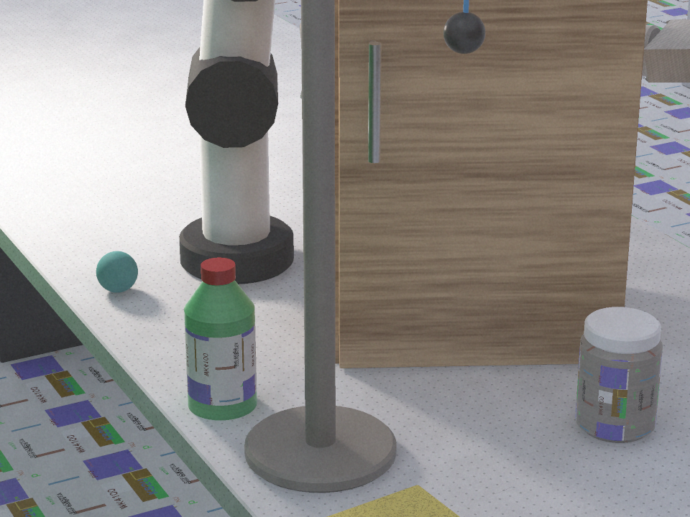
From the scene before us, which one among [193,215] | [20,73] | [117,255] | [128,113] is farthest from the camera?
[20,73]

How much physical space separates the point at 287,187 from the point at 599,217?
1.854ft

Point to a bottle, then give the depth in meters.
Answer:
(220, 345), 1.473 meters

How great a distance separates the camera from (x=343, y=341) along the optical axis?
5.175 ft

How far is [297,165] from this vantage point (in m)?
2.082

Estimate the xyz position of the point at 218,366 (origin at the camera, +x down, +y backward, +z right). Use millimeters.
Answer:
(94, -1481, -111)

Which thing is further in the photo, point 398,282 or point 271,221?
point 271,221

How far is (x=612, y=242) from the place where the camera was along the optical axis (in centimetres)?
154.7

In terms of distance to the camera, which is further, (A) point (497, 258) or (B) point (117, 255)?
(B) point (117, 255)

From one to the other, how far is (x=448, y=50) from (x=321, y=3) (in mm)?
219

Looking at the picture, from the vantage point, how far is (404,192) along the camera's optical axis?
151.9 centimetres

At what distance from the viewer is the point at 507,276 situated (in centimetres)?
155.7

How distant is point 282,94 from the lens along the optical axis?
2.332 m

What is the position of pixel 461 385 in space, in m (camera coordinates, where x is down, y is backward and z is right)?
(0.117, -1.564, 0.108)

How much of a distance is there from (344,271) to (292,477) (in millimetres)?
234

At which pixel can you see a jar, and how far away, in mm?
(619, 375), 1434 mm

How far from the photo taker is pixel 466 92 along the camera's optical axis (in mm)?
1483

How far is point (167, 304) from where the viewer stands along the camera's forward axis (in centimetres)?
172.2

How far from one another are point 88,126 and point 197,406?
79.3 centimetres
